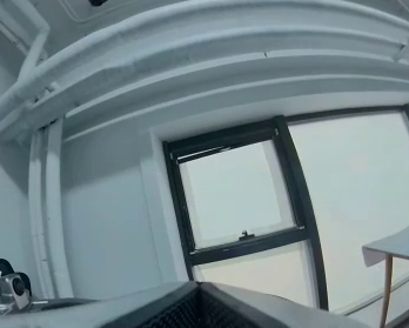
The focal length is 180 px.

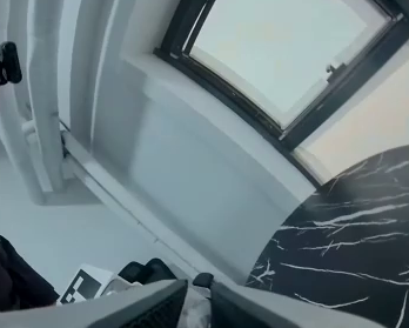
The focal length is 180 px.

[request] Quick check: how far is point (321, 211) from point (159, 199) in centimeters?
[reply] 95.7 cm
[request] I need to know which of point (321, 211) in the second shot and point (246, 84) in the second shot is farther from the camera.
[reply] Point (246, 84) in the second shot
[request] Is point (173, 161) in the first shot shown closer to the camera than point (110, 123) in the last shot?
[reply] No
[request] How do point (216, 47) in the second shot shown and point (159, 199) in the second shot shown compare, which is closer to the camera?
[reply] Point (216, 47) in the second shot shown
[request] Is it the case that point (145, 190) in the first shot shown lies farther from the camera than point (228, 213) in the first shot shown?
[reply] No
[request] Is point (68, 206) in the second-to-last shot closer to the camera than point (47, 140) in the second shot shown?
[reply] No
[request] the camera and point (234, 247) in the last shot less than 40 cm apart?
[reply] No
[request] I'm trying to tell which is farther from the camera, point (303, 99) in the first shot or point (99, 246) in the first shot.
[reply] Point (303, 99) in the first shot
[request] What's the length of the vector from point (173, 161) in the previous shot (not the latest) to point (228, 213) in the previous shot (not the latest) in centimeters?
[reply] 57.2 cm
